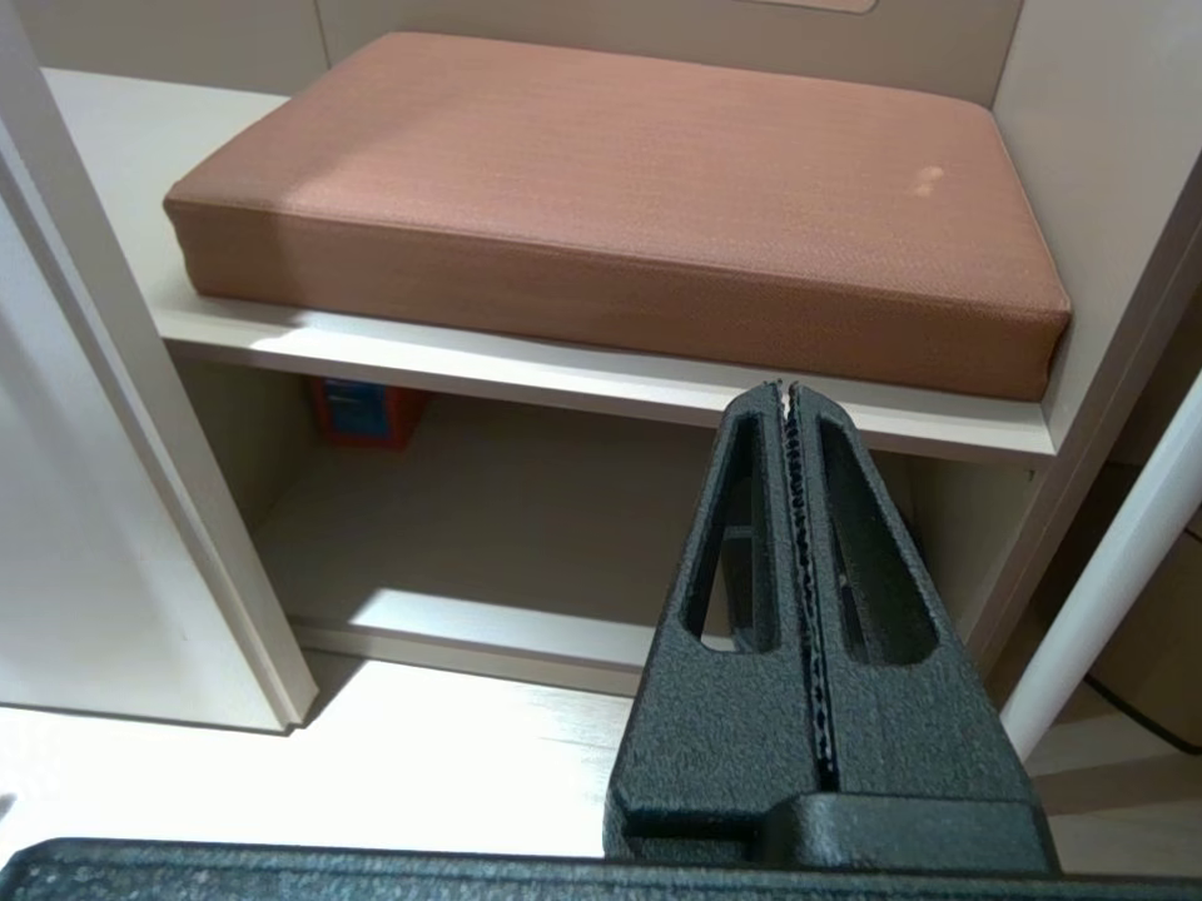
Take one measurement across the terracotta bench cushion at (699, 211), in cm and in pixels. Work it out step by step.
Physical size ≈ 66.6 cm
Opposite edges: (218, 150), (1051, 257)
Size in the image = √((1051 - 218)² + (257 - 150)²) = 840 px
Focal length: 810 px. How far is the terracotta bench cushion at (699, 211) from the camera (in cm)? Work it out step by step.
Distance = focal length × physical size / size in the image = 810 × 66.6 / 840 = 64.2 cm
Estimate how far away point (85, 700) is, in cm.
80.2
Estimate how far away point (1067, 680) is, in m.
0.639
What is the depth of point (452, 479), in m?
1.004
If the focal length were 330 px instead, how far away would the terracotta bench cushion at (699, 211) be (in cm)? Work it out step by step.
Distance = focal length × physical size / size in the image = 330 × 66.6 / 840 = 26.2 cm
